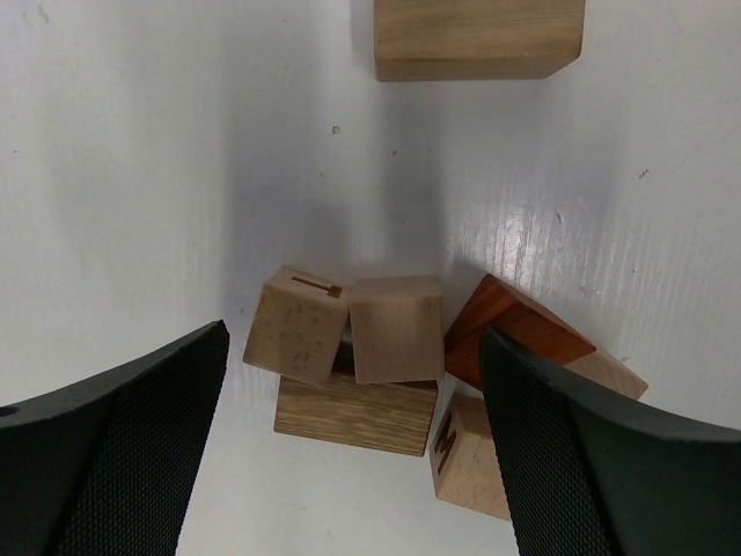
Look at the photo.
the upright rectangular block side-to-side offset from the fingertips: right by 3.6 centimetres
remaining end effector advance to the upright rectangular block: 5.3 centimetres
